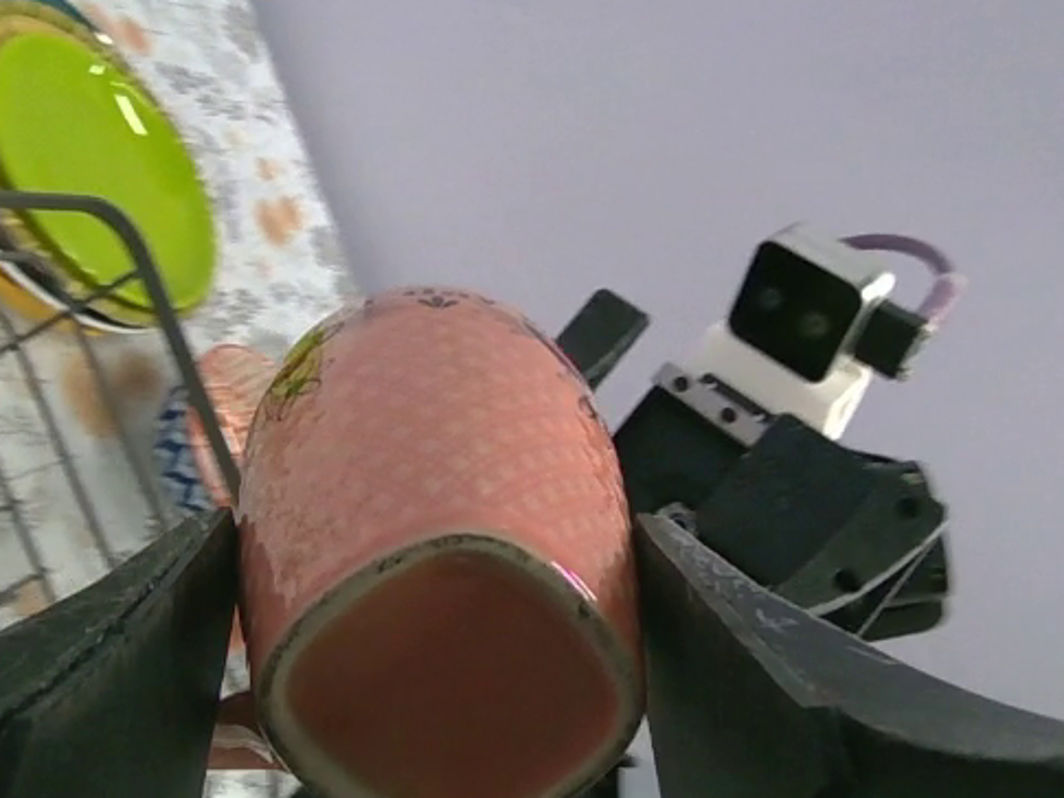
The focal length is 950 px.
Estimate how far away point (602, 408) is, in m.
0.796
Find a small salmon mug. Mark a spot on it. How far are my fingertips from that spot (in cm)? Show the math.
Where the fingertips would meet: at (431, 534), depth ~ 14.9 cm
Small salmon mug: at (431, 514), depth ~ 11.2 cm
Ahead = object depth - fingertip depth = 11.2 - 14.9 = -3.7 cm
Right of the fingertips ~ 0.0 cm
Down from the fingertips ~ -0.7 cm
Total distance = sqrt(ahead**2 + right**2 + down**2) = sqrt((-3.7)**2 + 0.0**2 + (-0.7)**2) = 3.8 cm
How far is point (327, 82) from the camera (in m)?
0.836
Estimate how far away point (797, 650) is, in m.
0.089
